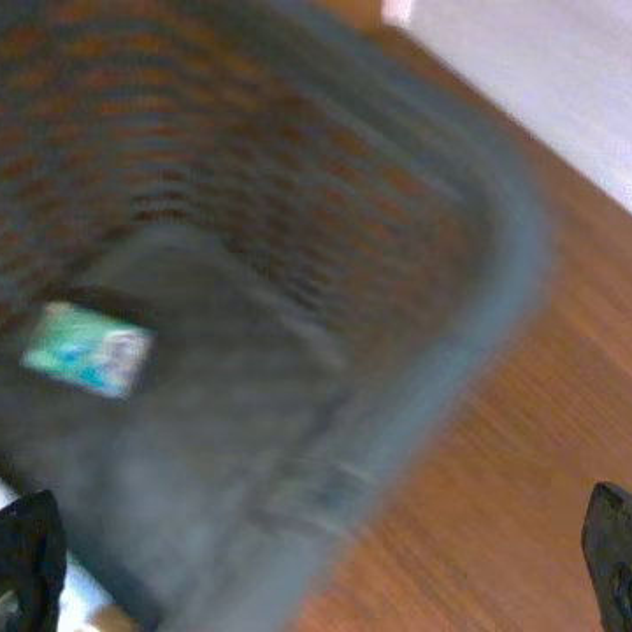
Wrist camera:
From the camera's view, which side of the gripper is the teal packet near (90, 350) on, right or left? left
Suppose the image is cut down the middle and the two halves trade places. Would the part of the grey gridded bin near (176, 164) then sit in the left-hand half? no
